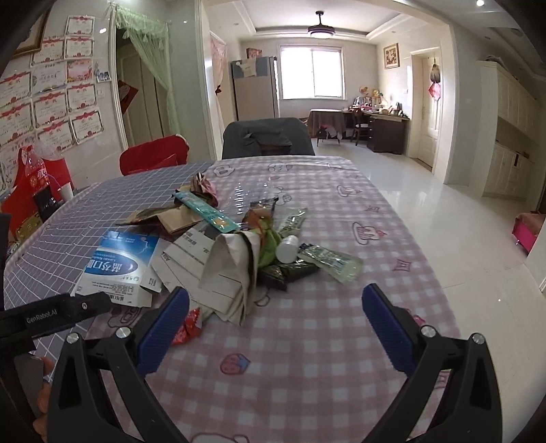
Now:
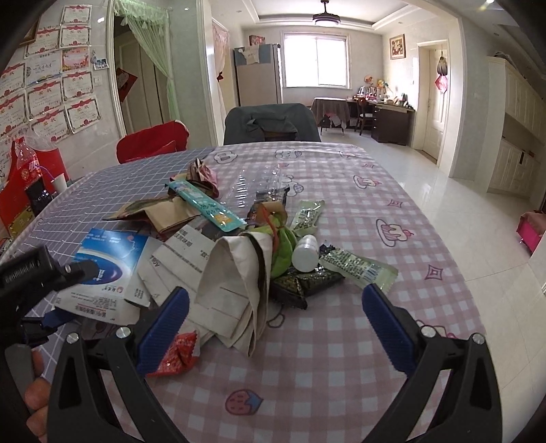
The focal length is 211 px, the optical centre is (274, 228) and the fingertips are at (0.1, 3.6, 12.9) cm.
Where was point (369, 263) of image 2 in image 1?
[340, 256]
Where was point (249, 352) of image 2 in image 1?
[240, 324]
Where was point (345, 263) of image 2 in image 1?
[318, 255]
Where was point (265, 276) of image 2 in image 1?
[253, 264]
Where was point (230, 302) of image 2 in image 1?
[226, 286]
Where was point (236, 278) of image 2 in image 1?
[232, 267]
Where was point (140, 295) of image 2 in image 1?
[153, 283]
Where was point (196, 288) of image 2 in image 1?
[199, 276]
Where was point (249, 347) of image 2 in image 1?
[241, 320]
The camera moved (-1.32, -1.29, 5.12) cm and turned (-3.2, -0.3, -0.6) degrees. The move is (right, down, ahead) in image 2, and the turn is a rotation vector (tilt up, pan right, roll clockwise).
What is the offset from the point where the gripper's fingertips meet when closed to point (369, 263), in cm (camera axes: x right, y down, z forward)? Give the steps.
Match in image 1: (340, 256)
Lens distortion: too large to triangulate
Depth ≈ 17.8 cm
Right of the camera ≈ 8.7 cm
Down from the camera ≈ 3.2 cm
Offset = (right, down, depth) - fingertips = (8.7, 3.2, 17.8) - (0.1, 3.6, 12.9) = (8.6, -0.4, 4.9) cm
If I closed now, would that point be between the fingertips? no
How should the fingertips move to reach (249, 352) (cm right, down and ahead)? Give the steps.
Match in image 1: (240, 324)
Lens distortion: too large to triangulate
Depth ≈ 13.6 cm
Right of the camera ≈ -1.9 cm
Down from the camera ≈ 9.3 cm
Offset = (right, down, depth) - fingertips = (-1.9, 9.3, 13.6) - (0.1, 3.6, 12.9) = (-2.0, 5.7, 0.7) cm
If I closed now, would that point be between the fingertips? no
